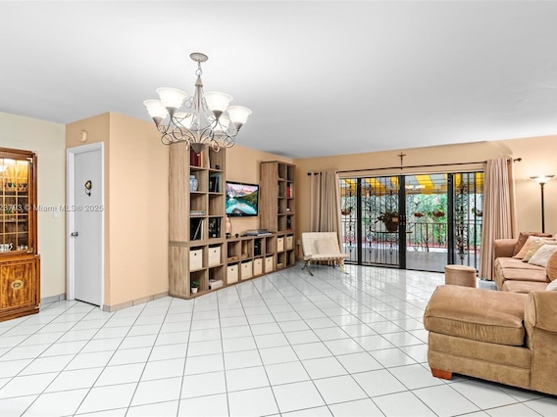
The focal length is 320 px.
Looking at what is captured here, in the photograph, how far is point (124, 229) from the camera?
13.4 ft

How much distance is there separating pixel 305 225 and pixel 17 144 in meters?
5.29

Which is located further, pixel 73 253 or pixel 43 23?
pixel 73 253

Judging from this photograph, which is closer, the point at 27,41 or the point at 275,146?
the point at 27,41

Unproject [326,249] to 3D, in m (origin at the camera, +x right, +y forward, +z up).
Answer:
(0.99, 6.53, -0.84)

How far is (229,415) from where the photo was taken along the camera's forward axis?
6.44ft

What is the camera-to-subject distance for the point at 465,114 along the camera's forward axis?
13.1ft

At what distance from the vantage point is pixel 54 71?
9.29 feet

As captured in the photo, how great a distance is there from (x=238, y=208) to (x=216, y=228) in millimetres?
841

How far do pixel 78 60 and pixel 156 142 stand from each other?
194 centimetres

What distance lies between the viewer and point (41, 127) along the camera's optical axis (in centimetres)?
432

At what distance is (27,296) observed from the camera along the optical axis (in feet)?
12.8

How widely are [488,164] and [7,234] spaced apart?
7195mm

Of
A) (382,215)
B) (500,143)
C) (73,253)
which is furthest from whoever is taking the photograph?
(382,215)

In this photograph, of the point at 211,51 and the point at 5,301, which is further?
the point at 5,301

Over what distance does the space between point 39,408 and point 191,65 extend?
8.73 ft

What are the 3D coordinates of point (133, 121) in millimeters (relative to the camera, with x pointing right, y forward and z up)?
(-1889, 4235, 1138)

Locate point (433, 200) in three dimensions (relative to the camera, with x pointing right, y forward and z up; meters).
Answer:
(3.15, 6.28, 0.17)

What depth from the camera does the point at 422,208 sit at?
21.0 feet

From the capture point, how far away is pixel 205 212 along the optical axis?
486 centimetres

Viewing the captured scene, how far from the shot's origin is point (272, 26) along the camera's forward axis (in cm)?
209

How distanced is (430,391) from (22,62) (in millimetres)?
4011

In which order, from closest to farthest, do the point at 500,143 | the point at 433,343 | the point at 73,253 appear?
the point at 433,343
the point at 73,253
the point at 500,143
